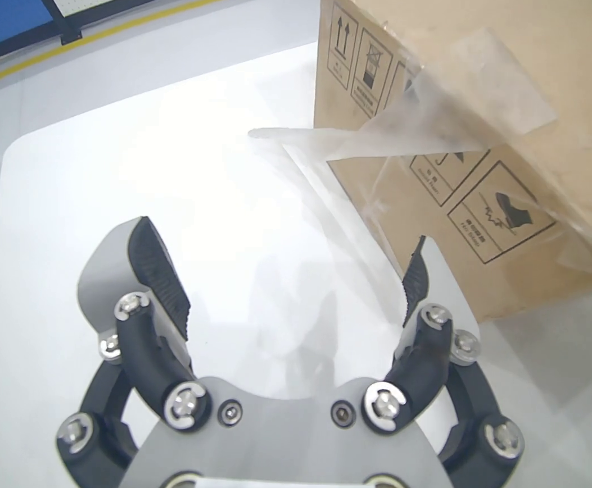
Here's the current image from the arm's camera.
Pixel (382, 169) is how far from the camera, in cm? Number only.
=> 19.3
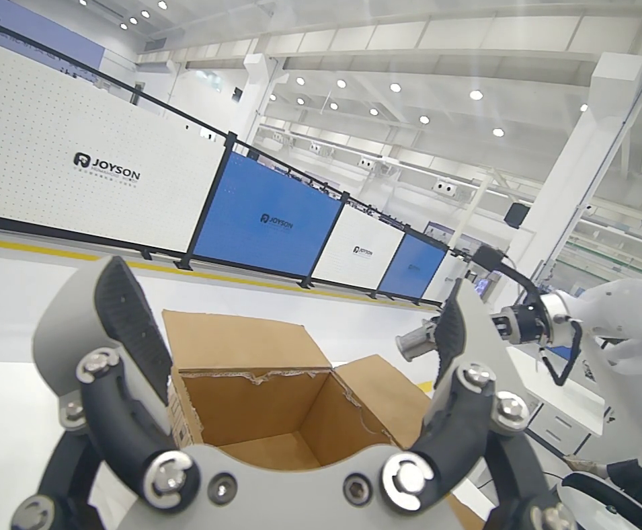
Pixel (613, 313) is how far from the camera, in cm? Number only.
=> 41.2
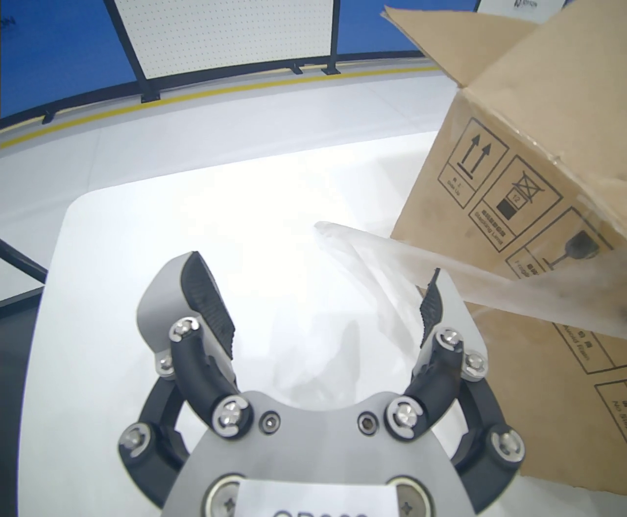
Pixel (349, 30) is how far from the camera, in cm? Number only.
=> 186.5
